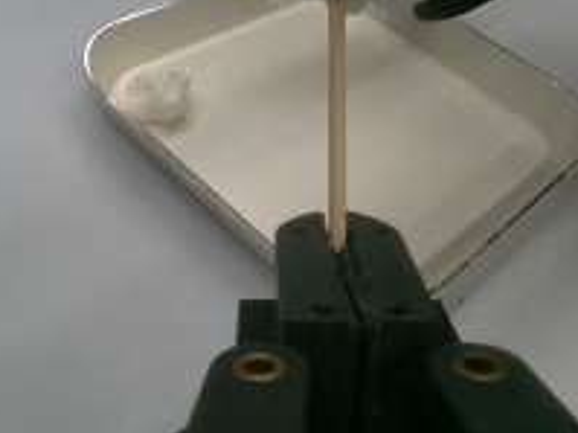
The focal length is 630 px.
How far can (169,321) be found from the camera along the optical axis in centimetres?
17.4

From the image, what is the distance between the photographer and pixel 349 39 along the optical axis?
0.280 m

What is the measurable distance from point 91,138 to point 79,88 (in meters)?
0.028

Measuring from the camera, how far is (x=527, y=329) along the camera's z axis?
0.194m

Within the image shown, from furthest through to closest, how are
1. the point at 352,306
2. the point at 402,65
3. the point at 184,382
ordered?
the point at 402,65, the point at 184,382, the point at 352,306

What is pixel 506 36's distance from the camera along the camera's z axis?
1.015ft

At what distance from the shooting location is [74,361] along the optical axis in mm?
161

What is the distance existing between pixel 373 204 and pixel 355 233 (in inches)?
4.59

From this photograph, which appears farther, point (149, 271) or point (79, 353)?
point (149, 271)

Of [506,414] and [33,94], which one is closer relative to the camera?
[506,414]

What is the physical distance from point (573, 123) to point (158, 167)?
0.159 metres

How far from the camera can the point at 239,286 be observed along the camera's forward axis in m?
0.186

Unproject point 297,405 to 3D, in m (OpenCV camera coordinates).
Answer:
(0.001, 0.019, 0.064)

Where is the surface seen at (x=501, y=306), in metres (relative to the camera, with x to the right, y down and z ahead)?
(0.066, 0.028, 0.199)

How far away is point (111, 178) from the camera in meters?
0.205

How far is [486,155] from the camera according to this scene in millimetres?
243
